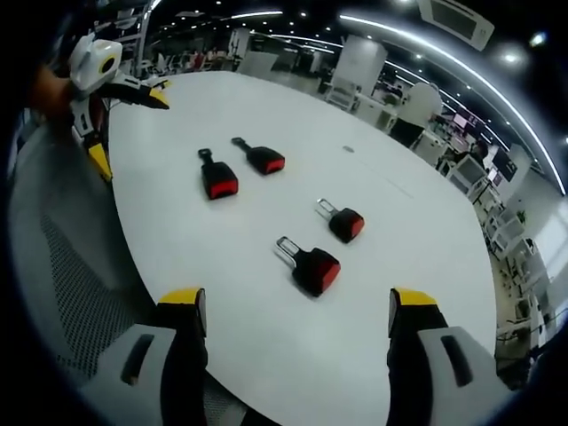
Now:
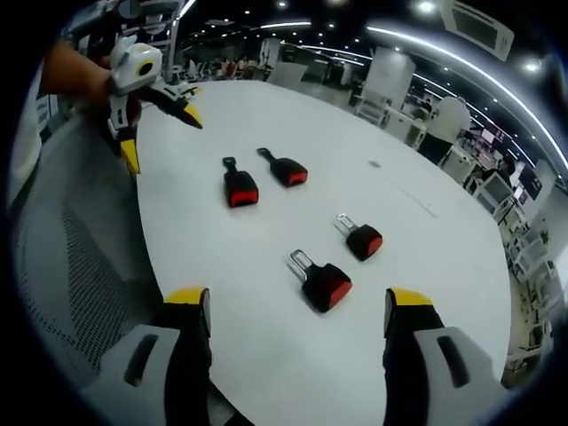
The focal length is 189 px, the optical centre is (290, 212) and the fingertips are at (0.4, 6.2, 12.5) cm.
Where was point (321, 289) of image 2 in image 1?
[311, 274]
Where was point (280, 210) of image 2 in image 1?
[260, 199]
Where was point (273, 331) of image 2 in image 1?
[270, 320]
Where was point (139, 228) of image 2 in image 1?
[119, 229]
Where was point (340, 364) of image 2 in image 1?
[340, 346]
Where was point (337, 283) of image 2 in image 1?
[327, 267]
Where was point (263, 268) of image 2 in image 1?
[250, 258]
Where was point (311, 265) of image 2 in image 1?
[298, 251]
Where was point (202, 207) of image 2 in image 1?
[181, 201]
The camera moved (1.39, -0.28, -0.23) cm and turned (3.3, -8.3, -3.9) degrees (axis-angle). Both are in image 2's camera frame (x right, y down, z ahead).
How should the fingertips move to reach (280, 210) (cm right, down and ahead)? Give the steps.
Match in image 1: (260, 199)
Lens distortion: small
Corrected for the turn = (260, 199) rotated by (-3.3, 8.3, 3.9) degrees = (288, 209)
Parallax in x = 288 − 280 = 8 px, too small to triangulate
Estimated depth ≈ 32.4 cm
Right of the camera = (x − centre x) × depth / focal length = (280 − 290) × 32.4 / 189 = -1.7 cm
Down from the camera = (y − centre y) × depth / focal length = (210 − 212) × 32.4 / 189 = -0.3 cm
Offset = (right, down, depth) − fingertips = (-1.7, -0.3, 32.4) − (0.4, 6.2, 12.5) = (-2.1, -6.5, 19.9) cm
Between the fingers? no
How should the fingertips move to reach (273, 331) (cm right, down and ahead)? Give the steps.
Match in image 1: (270, 320)
Lens distortion: too large to triangulate
Estimated depth ≈ 17.9 cm
Right of the camera ≈ -1.8 cm
Down from the camera ≈ 13.3 cm
Offset = (right, down, depth) − fingertips = (-1.8, 13.3, 17.9) − (0.4, 6.2, 12.5) = (-2.2, 7.1, 5.4) cm
Between the fingers? no
